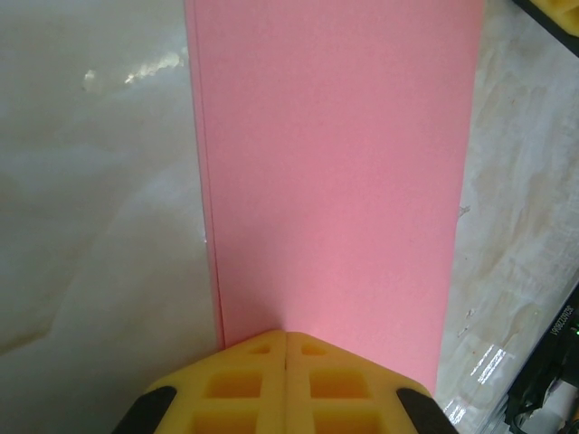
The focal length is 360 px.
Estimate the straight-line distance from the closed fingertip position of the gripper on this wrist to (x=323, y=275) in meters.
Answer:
0.02

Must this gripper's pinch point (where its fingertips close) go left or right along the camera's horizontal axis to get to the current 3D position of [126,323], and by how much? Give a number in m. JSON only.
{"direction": "left", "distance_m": 0.030}

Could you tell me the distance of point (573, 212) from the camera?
0.26 meters

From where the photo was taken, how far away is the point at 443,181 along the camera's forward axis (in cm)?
12.3

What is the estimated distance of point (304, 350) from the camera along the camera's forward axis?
0.264 ft

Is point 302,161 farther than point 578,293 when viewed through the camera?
No

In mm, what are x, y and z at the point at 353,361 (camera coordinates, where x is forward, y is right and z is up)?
(74, 14, -29)

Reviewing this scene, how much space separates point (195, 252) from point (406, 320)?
0.10 meters

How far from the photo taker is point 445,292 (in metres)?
0.15

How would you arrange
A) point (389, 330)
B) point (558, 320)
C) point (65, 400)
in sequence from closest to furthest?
point (65, 400)
point (389, 330)
point (558, 320)

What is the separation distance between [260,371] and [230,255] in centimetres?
2.4

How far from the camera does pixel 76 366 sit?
0.202 ft

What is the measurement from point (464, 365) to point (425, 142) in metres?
0.15

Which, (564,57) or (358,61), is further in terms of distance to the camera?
(564,57)

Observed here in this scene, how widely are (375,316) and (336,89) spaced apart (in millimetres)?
77

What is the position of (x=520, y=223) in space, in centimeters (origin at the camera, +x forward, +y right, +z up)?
(19.2, 12.9, -0.2)

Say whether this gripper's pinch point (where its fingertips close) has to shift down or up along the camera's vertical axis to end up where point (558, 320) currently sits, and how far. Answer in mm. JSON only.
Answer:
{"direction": "down", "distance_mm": 61}

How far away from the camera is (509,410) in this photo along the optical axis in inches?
12.32

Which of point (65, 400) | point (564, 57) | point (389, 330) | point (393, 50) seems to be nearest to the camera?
point (65, 400)

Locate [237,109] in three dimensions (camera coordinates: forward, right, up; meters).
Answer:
(0.066, -0.009, 0.020)

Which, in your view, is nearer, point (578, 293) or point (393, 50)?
point (393, 50)

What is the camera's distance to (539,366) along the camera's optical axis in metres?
0.31

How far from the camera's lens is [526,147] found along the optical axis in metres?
0.17

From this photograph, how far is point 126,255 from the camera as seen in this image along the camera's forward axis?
0.06 m

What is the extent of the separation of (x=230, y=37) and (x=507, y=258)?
0.20m

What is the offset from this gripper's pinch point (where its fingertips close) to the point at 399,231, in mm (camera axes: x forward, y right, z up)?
(20, 36, 30)

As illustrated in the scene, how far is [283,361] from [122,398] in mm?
32
